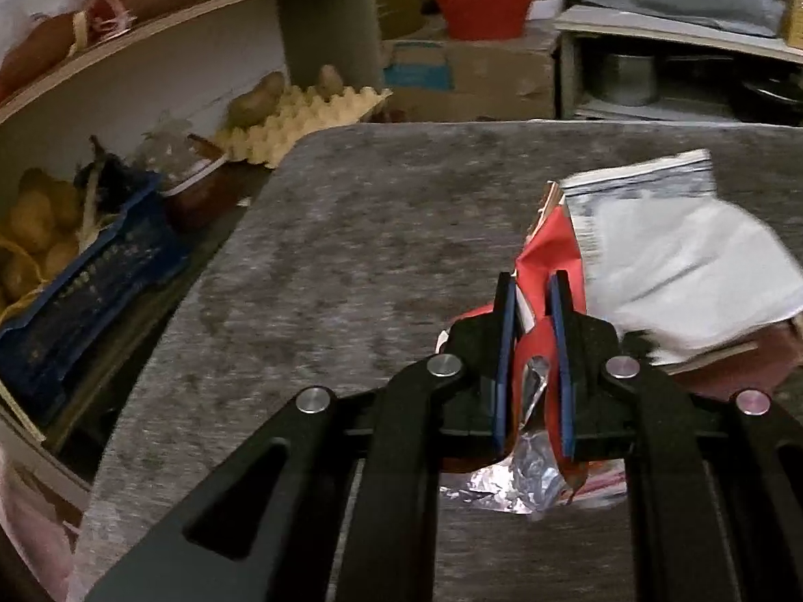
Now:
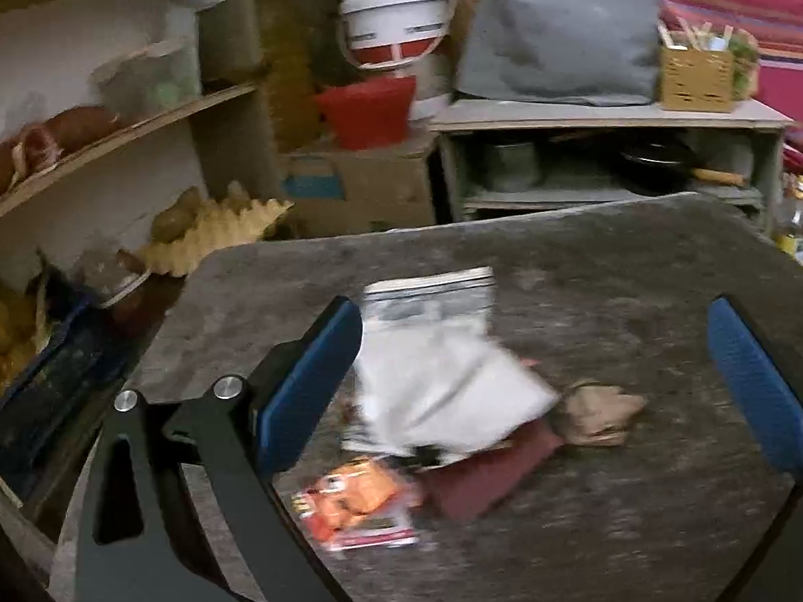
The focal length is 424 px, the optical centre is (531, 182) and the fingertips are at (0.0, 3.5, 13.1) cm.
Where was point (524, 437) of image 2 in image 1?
[770, 341]
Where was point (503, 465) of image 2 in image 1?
[748, 372]
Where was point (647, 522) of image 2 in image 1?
out of view
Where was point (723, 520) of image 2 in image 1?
out of view
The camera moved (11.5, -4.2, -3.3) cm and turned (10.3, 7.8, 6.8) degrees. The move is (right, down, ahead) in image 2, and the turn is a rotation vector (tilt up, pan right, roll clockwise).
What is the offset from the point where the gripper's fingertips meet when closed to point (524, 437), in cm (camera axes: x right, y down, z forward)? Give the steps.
Match in image 1: (770, 341)
Lens distortion: too large to triangulate
Estimated depth: about 20.5 cm
Right of the camera: about -0.4 cm
Down from the camera: about 14.2 cm
From the fingertips = (right, down, depth) - fingertips = (-0.4, 14.2, 20.5) - (0.0, 3.5, 13.1) = (-0.4, 10.7, 7.4) cm
If I closed now, would that point be between the fingertips? no
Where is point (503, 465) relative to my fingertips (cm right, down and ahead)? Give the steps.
Match in image 1: (748, 372)
Lens distortion: too large to triangulate
Estimated depth: about 19.8 cm
Right of the camera: about -1.6 cm
Down from the camera: about 15.8 cm
From the fingertips = (right, down, depth) - fingertips = (-1.6, 15.8, 19.8) - (0.0, 3.5, 13.1) = (-1.6, 12.3, 6.7) cm
If I closed now, would that point be between the fingertips? no
